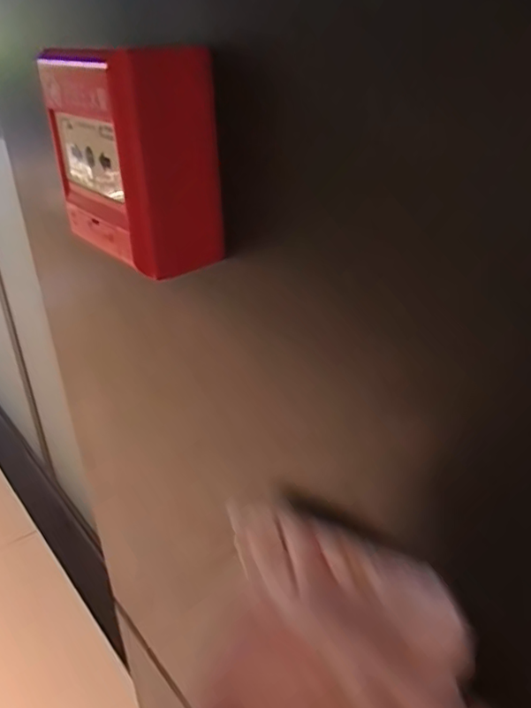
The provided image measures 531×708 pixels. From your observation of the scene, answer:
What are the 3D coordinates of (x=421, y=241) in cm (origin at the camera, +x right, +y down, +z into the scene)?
(13.4, -9.7, 51.0)

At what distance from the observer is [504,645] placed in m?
0.584

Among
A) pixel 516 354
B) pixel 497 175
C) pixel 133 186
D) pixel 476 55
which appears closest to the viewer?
pixel 133 186

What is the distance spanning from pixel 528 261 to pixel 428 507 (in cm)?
26.7

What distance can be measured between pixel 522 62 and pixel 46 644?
219.5cm

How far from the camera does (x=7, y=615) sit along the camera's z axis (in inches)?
78.44

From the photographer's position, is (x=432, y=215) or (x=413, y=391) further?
(x=413, y=391)

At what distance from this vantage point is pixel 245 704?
9.52 inches

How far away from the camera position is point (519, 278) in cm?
56.1

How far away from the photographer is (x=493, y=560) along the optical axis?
0.616 meters

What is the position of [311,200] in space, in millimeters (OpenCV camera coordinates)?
(33, -111, 427)

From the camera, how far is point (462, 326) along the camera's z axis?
1.857ft

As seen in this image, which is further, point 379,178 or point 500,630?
point 500,630

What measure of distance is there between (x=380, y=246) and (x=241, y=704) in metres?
0.356

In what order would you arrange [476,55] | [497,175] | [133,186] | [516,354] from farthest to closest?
1. [516,354]
2. [497,175]
3. [476,55]
4. [133,186]

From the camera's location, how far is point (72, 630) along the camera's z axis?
6.711ft

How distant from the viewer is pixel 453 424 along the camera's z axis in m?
0.601

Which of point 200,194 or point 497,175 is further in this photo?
point 497,175

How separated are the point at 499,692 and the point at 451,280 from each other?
0.391 meters

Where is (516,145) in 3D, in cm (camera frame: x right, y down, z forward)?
(21.3, -17.7, 50.5)

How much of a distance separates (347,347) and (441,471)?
18.0 centimetres

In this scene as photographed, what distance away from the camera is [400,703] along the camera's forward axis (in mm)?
239
